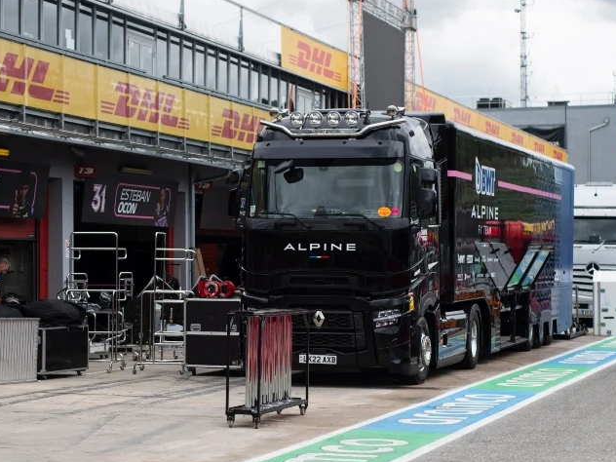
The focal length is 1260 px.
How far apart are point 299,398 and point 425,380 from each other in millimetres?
4615

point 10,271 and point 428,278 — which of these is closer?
point 428,278

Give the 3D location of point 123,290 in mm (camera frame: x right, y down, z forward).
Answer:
(-3416, 1109, 23188)

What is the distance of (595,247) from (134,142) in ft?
49.1

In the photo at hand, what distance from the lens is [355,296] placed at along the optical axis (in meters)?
18.0

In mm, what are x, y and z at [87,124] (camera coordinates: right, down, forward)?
(-4489, -2172, 25495)

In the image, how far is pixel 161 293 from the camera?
24.4 metres

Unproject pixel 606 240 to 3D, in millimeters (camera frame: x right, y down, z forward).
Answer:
(8278, 260, 35461)

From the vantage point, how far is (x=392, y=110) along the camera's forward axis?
18627mm

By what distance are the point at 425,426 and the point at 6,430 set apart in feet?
14.8

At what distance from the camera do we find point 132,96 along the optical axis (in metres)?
26.9

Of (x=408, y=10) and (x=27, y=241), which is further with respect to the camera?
(x=408, y=10)

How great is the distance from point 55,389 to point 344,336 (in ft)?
13.9

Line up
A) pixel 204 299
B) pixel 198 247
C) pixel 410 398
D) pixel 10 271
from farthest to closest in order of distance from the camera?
pixel 198 247
pixel 10 271
pixel 204 299
pixel 410 398

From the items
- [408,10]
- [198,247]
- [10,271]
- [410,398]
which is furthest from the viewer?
[408,10]

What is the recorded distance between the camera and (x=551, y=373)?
20.7 m

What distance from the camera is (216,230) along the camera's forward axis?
3533 centimetres

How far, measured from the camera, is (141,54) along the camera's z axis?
29.0 metres

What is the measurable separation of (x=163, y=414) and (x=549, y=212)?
14799mm

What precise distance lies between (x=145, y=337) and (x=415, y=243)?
30.3 feet

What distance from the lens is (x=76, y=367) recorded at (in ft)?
66.4

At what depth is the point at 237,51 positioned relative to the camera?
33672 millimetres
